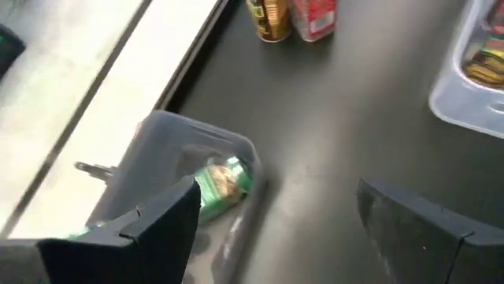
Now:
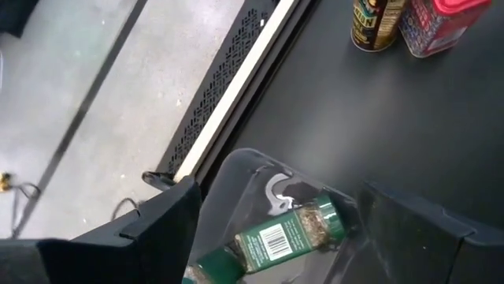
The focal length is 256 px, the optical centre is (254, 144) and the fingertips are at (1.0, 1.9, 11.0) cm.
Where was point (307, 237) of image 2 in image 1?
[216, 189]
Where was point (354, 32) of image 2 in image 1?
[257, 28]
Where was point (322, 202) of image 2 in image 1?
[228, 156]
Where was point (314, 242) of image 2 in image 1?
[222, 193]
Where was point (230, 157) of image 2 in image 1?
[149, 117]
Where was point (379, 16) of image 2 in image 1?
[263, 6]
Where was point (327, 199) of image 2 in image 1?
[233, 154]
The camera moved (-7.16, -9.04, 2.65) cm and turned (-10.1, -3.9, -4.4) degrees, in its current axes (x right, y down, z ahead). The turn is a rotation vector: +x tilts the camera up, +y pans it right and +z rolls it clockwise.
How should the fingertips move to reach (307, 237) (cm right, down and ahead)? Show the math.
In image 1: (216, 189)
Lens distortion: small
Without the rotation = (216, 189) rotated by (10.1, 3.9, 4.4) degrees = (233, 141)
Parallax in y = 141 - 237 = -96 px
Pixels from centre = 141 - 144 = -3 px
Depth = (focal length * move down - pixels from centre * move ahead) / parallax = (256 * (-9.04) - (-3) * 2.65) / (-96) = (-2314.24 - (-7.95)) / (-96) = -2306.29 / (-96) = 24.0 cm
Right of the camera = (x - centre x) * depth / focal length = (307 - 254) * 24.0 / 256 = 5.0 cm
Down from the camera = (y - centre y) * depth / focal length = (237 - 144) * 24.0 / 256 = 8.7 cm
Offset = (right, down, depth) - fingertips = (5.0, 8.7, 24.0) - (1.0, 1.9, 11.0) = (4.0, 6.8, 13.0) cm
Between the fingers? no
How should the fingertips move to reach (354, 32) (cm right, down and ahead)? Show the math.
In image 1: (257, 28)
Lens distortion: small
Without the rotation = (257, 28) rotated by (10.1, 3.9, 4.4) degrees = (287, -31)
Parallax in x = 287 - 354 = -67 px
Pixels from centre = 287 - 254 = 33 px
Depth = (focal length * move right - pixels from centre * move ahead) / parallax = (256 * (-7.16) - 33 * 2.65) / (-67) = (-1832.96 - 87.45) / (-67) = -1920.41 / (-67) = 28.7 cm
Right of the camera ≈ 11.4 cm
Down from the camera ≈ -12.6 cm
Offset = (right, down, depth) - fingertips = (11.4, -12.6, 28.7) - (1.0, 1.9, 11.0) = (10.4, -14.5, 17.7) cm
Between the fingers? no
